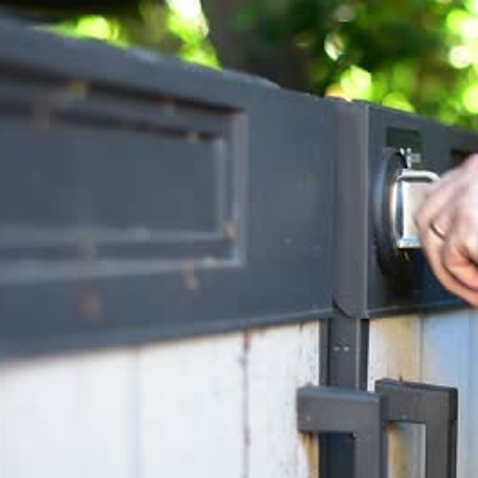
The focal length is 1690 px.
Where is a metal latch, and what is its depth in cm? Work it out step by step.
Pixel: (408, 200)
Edge pixels: (401, 248), (415, 152)
Size in the image = sqrt((415 - 401)^2 + (248 - 152)^2) = 97 px
Physical size: about 7.0 cm
Distance from the camera = focal length * physical size / size in the image = 1690 * 7.0 / 97 = 122.0 cm
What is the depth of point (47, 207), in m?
0.87
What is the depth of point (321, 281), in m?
1.15
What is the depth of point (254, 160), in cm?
103.6
